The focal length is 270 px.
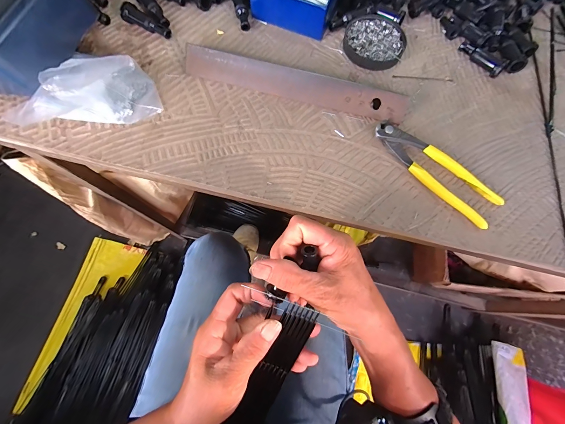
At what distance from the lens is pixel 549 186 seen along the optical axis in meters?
0.321

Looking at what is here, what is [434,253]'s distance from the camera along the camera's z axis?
0.900 metres

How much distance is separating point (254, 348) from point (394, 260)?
0.992m

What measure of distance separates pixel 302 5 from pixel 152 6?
0.683 feet

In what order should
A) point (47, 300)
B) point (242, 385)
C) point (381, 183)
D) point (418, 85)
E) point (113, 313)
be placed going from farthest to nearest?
1. point (47, 300)
2. point (113, 313)
3. point (418, 85)
4. point (381, 183)
5. point (242, 385)

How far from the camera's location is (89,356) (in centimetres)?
88.7

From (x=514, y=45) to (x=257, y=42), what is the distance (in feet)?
1.193

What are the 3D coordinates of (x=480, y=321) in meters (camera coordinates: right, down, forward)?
(0.761, 0.418, 1.022)

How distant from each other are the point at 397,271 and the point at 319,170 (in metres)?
0.903

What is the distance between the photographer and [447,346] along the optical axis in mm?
977

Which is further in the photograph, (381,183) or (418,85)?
(418,85)

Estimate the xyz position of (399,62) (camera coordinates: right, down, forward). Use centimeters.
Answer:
(16.7, -21.1, 37.7)

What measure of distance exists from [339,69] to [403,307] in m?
0.950

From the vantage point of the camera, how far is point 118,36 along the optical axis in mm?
388

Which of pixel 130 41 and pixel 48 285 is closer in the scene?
pixel 130 41

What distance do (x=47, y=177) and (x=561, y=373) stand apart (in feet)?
5.656

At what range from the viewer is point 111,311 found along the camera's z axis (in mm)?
911

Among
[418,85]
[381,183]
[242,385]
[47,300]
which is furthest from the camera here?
[47,300]

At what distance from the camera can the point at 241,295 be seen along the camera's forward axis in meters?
0.240

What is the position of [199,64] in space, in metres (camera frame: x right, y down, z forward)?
(-0.106, -0.191, 0.356)

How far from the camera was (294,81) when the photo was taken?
34.9cm

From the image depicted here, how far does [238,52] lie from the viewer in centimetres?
38.1

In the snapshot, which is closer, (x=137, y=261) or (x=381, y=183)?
(x=381, y=183)
